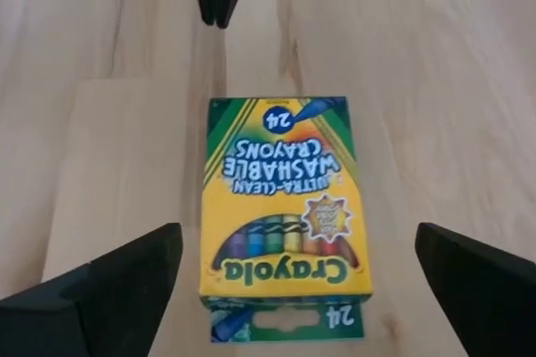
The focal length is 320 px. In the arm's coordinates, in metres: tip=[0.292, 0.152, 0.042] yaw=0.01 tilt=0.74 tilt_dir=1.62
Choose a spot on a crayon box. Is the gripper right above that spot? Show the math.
Crayon box: at (284, 249)
Where the gripper would land: (294, 249)
Offset right in the image ≈ -0.004 m
Offset up in the image ≈ -0.001 m
Image right, in the arm's axes = (cos(yaw), sin(yaw)) = (cos(0.01), sin(0.01)) = (1.000, 0.010)
Image up, in the arm's axes = (-sin(yaw), cos(yaw)) = (-0.010, 1.000)
Move = offset right × image right + offset up × image up = -0.004 × (1.000, 0.010) + (-0.001) × (-0.010, 1.000) = (-0.004, -0.001) m
Target = tip + move = (0.292, 0.152) + (-0.004, -0.001) = (0.288, 0.151) m
Length of the move = √((-0.004)² + (-0.001)²) = 0.004 m
Lined up (within 0.02 m)? 0.004 < 0.02, so yes
